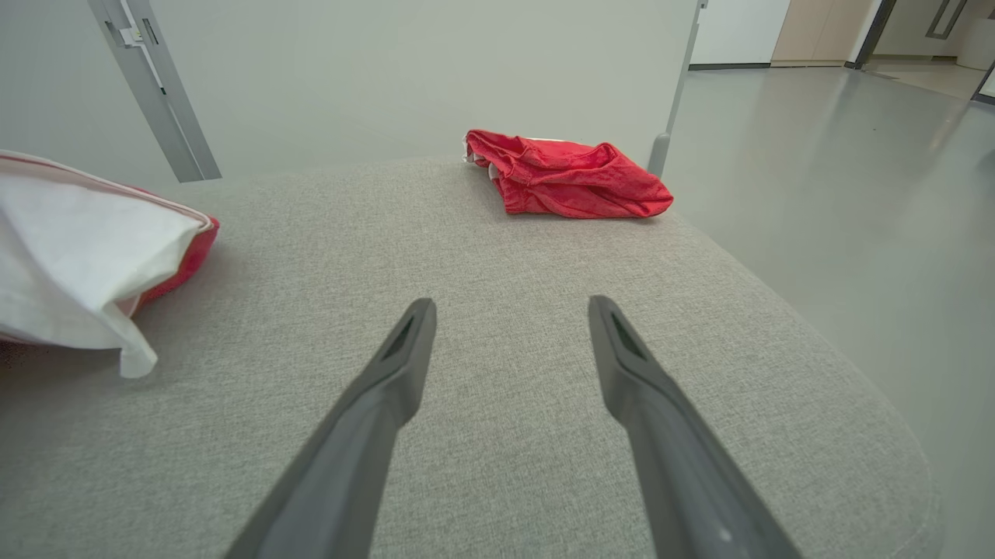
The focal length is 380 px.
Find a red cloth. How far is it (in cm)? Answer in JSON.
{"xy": [568, 179], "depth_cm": 30.7}
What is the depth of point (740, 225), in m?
1.515
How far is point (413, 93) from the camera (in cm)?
71.0
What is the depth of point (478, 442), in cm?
17.8
